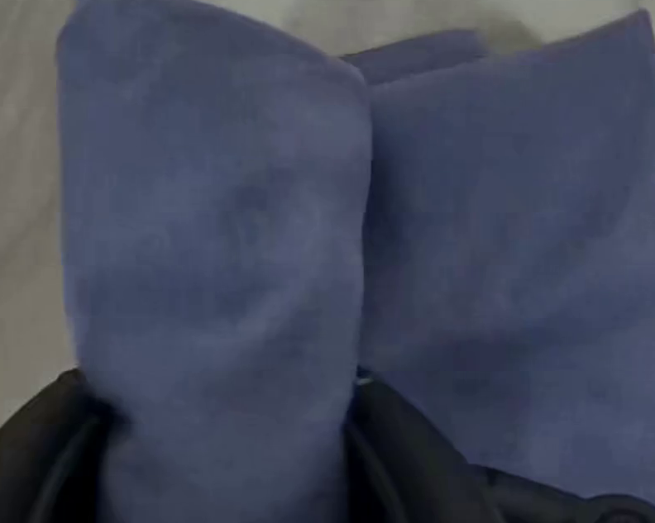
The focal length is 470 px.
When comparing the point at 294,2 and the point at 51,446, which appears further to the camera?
the point at 294,2

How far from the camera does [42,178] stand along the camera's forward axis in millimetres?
175

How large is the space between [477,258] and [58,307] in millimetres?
157

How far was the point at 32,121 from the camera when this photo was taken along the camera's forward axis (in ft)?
0.583

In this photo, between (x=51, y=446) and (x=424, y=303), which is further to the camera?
(x=424, y=303)

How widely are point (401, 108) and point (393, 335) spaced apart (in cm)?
7.1

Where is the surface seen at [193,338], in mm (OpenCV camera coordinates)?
(-24, 15, 85)

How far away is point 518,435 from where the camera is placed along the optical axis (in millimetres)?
138

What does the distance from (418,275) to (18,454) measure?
0.109 meters

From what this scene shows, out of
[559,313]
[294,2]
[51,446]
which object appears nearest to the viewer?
[51,446]

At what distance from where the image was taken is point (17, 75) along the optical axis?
0.181 meters

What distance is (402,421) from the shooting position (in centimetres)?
9.2

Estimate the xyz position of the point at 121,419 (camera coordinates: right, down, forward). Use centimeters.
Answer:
(-3.9, 3.4, 8.7)

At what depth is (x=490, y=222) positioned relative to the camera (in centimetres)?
13.5

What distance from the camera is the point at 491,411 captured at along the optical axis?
5.46 inches

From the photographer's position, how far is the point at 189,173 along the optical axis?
83 millimetres

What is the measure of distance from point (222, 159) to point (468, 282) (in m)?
0.083

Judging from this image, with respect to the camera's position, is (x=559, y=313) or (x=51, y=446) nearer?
(x=51, y=446)

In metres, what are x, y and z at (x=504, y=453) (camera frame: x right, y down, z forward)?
(0.057, 0.061, 0.137)

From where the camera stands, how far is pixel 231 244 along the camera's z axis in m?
0.086

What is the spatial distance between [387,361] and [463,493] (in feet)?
0.232

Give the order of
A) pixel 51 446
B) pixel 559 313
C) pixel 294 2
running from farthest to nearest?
pixel 294 2 → pixel 559 313 → pixel 51 446

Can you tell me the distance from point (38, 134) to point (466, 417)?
203 mm
